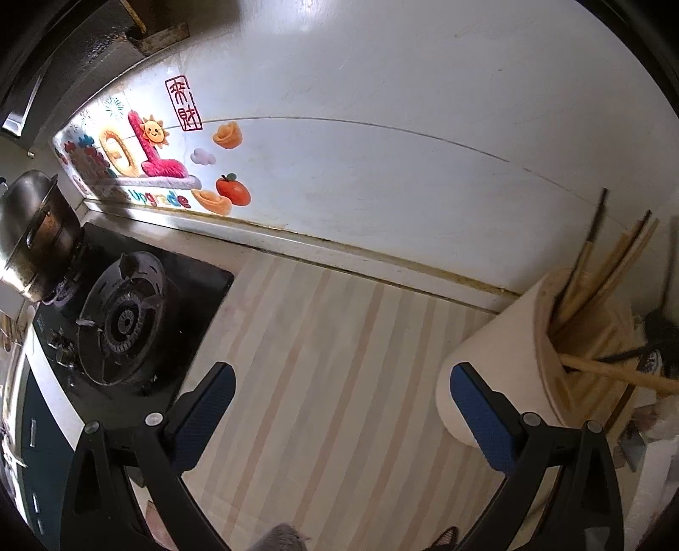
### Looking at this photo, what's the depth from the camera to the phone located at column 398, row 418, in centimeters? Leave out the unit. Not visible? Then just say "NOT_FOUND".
NOT_FOUND

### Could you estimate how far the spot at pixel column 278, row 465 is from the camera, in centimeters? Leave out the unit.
25.2

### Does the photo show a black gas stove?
yes

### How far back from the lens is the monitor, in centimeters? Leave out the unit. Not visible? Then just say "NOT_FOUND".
NOT_FOUND

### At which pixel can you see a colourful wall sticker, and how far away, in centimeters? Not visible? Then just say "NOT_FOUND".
column 148, row 161, 29.2 cm

